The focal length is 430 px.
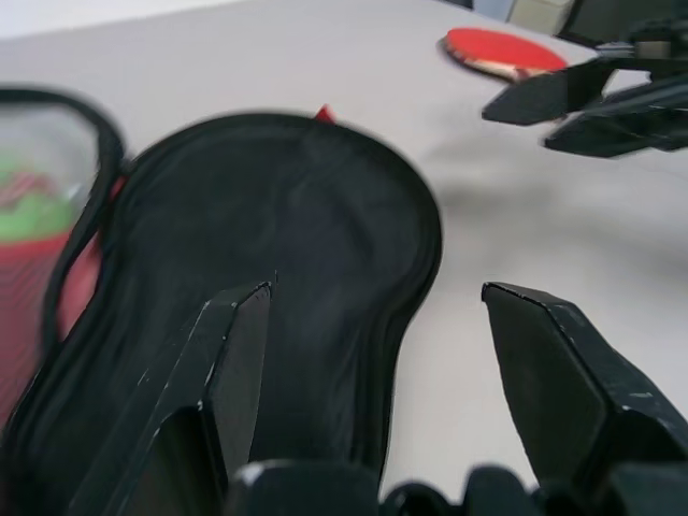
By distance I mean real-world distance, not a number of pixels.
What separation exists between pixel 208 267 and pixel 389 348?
0.102 metres

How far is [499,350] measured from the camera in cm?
9.7

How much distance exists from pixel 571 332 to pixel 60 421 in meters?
0.172

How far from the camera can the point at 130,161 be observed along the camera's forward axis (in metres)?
0.299

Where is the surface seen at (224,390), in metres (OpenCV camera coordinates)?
(-0.018, 0.020, 0.064)

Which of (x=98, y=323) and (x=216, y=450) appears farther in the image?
(x=98, y=323)

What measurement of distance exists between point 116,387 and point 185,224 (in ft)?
0.329

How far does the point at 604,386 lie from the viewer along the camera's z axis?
0.062 meters

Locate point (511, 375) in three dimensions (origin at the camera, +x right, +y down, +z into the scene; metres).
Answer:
(0.035, 0.025, 0.090)

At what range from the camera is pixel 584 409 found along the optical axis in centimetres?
6.4

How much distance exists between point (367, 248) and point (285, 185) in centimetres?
7.3

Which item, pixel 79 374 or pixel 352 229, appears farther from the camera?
pixel 352 229

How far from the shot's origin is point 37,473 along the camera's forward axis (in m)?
0.141

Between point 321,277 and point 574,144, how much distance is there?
0.134 m

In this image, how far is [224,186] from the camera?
0.871ft

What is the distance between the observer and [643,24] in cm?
21.0

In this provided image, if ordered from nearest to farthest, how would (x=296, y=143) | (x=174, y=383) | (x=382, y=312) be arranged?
(x=174, y=383), (x=382, y=312), (x=296, y=143)

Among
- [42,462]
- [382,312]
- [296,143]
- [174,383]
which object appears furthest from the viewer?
[296,143]

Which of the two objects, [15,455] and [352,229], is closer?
[15,455]

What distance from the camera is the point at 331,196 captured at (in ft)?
0.884

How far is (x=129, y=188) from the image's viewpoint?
0.250 meters

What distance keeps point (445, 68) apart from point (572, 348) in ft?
1.682

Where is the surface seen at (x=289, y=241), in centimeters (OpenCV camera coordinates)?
(-3.1, -1.1, 24.3)
